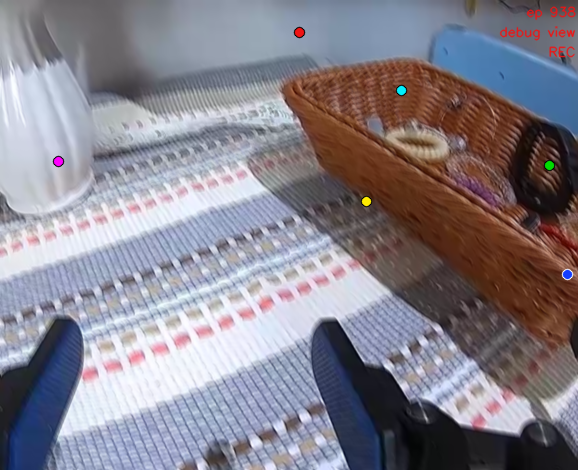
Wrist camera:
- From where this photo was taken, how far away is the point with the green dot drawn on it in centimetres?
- 32.0 cm
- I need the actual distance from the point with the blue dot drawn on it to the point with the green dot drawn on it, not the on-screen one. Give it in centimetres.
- 18.7 cm
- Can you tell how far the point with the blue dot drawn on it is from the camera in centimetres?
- 17.5 cm
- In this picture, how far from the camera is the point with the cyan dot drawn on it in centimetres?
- 39.9 cm
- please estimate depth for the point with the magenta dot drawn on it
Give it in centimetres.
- 26.4 cm
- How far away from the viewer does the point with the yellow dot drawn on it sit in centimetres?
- 32.2 cm
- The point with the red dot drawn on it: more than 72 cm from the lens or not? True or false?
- false
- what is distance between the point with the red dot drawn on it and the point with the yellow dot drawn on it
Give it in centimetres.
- 25.9 cm
